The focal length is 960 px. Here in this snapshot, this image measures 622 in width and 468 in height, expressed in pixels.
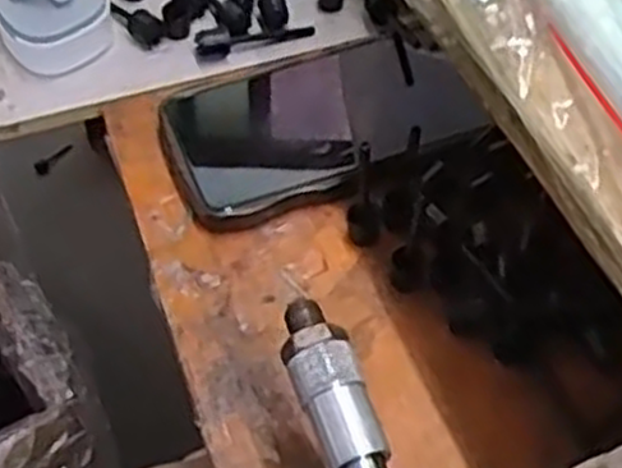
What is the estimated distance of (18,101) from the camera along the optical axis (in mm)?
473

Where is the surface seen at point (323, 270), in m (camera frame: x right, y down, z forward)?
(0.006, 0.016, 0.425)

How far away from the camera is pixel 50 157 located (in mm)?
1313

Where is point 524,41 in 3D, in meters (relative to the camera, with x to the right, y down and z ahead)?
(0.067, -0.061, 0.312)

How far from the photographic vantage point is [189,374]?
399mm

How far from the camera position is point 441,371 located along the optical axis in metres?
0.402

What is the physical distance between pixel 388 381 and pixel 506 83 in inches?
5.65

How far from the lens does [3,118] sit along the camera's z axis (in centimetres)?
47.1

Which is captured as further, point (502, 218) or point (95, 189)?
point (95, 189)

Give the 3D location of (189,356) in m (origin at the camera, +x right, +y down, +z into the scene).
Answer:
(-0.051, 0.051, 0.402)

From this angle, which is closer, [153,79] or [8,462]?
[153,79]

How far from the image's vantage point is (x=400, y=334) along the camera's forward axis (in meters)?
0.410

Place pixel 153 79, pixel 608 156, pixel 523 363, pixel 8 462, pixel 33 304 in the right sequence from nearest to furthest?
pixel 608 156 → pixel 523 363 → pixel 153 79 → pixel 8 462 → pixel 33 304

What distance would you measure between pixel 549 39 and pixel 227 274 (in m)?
0.179

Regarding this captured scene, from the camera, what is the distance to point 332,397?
31.5cm

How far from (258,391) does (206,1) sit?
0.719ft

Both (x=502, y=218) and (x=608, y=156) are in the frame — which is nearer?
(x=608, y=156)

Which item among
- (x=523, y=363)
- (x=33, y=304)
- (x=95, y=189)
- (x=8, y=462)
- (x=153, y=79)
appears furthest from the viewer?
(x=95, y=189)

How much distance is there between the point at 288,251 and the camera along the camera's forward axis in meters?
0.429

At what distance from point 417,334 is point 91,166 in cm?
99.7

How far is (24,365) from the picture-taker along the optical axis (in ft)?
2.255

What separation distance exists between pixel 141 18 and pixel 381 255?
178 mm
